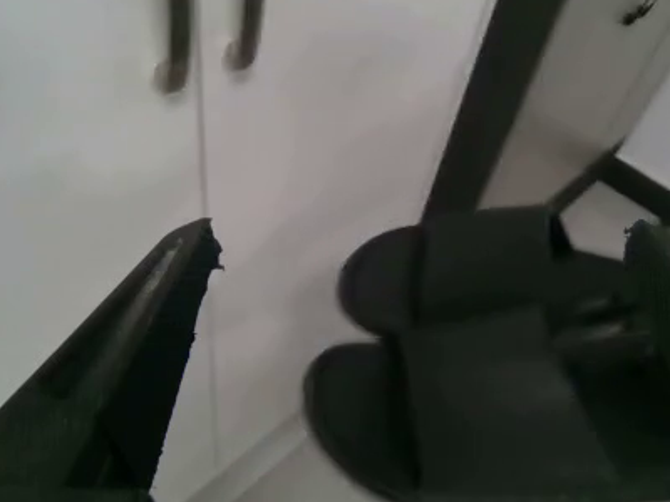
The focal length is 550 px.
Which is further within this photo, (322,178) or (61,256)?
(322,178)

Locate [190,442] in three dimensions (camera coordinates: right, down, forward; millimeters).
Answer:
(-91, 121, 348)

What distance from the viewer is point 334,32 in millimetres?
277

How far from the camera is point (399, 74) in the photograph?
1.111 ft

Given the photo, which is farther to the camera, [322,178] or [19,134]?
[322,178]

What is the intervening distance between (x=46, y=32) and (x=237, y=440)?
11.80 inches

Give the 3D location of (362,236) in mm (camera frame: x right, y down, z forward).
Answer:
(20, -10, 392)

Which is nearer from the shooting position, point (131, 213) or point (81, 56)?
point (81, 56)

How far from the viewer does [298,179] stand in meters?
0.305

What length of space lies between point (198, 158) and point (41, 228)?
0.070 meters

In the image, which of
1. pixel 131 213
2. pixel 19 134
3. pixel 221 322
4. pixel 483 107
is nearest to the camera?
pixel 19 134

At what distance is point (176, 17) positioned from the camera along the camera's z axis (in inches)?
8.04

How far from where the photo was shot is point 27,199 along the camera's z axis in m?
0.193

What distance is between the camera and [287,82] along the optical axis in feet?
0.872

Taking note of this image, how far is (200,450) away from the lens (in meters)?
0.364

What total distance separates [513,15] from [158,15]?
0.371 m

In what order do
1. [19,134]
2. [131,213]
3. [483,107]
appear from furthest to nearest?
[483,107] > [131,213] > [19,134]

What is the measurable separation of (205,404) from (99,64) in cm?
21.4

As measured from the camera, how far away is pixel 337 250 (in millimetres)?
372

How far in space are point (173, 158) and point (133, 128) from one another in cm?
2.4

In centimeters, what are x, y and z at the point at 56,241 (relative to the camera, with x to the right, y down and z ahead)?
(-10.3, -0.3, 20.9)

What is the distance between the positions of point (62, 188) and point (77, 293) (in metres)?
0.047

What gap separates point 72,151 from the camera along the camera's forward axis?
0.650ft
